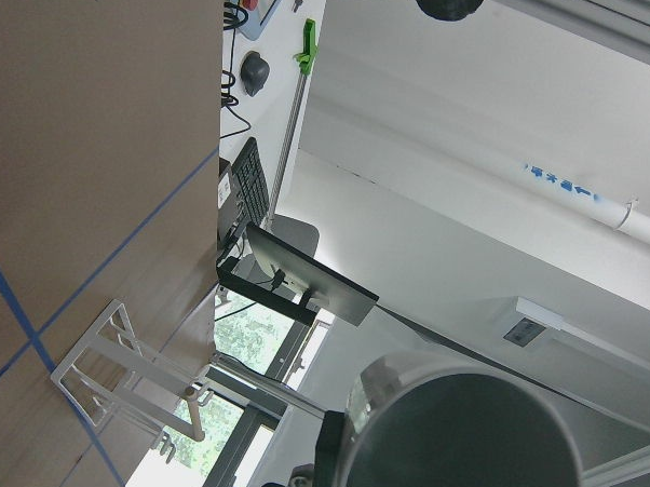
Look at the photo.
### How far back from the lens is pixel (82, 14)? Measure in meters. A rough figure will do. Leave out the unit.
0.42

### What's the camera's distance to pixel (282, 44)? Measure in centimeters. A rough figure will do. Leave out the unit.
115

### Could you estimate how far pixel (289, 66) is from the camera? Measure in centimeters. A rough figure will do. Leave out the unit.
127

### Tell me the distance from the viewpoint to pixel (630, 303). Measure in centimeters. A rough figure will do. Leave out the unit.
229

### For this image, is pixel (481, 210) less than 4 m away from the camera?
Yes.

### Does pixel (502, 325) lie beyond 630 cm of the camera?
No.

